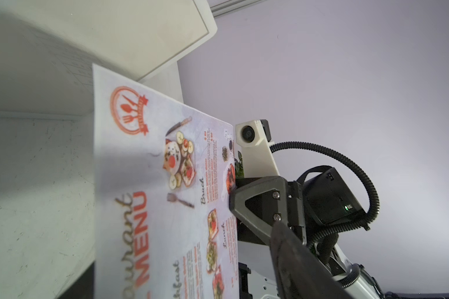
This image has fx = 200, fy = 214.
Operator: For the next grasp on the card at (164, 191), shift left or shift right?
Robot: left
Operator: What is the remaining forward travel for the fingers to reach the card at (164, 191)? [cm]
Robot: 0.6
